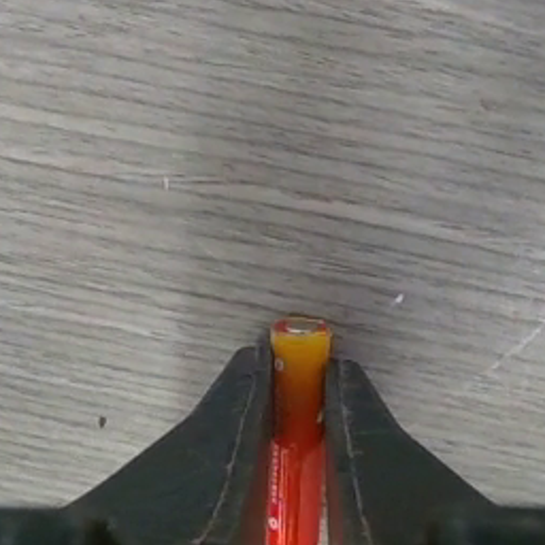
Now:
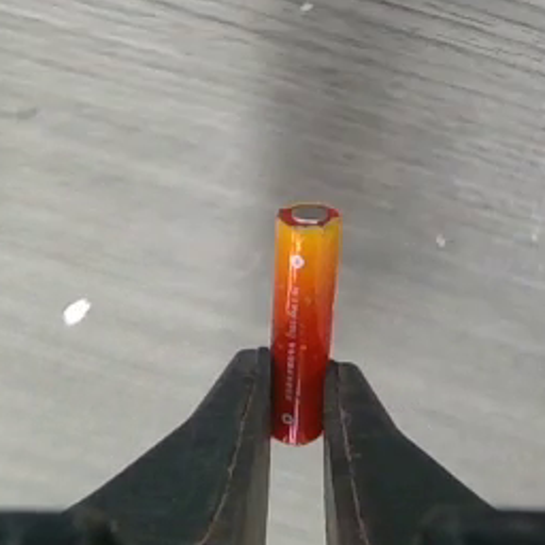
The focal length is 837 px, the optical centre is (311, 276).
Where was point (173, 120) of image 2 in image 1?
hidden
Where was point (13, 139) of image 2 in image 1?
[87, 447]
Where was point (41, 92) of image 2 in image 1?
[117, 399]
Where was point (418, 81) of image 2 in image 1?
[521, 364]
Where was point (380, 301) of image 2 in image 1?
out of view
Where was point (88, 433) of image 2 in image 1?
out of view
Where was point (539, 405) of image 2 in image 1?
out of view
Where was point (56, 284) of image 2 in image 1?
out of view
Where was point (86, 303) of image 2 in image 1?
out of view
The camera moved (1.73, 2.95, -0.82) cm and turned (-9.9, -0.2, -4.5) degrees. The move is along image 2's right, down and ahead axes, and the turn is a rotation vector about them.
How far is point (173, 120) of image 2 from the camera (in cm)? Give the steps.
In image 1: hidden, so can't triangulate
Depth by eye ≈ 16.5 cm
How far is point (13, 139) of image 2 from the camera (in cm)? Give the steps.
In image 1: (87, 447)
Lens distortion: small
Without the rotation = (87, 447) rotated by (9.9, 0.2, 4.5) degrees = (87, 283)
Shift in y = 283 - 139 = 144 px
Pixels from centre = 283 - 276 = 7 px
Depth = (focal length · move down - pixels from centre · move ahead) / shift = (837 · 2.95 - 7 · (-0.82)) / 144 = (2469.15 - (-5.74)) / 144 = 2474.89 / 144 = 17.2 cm
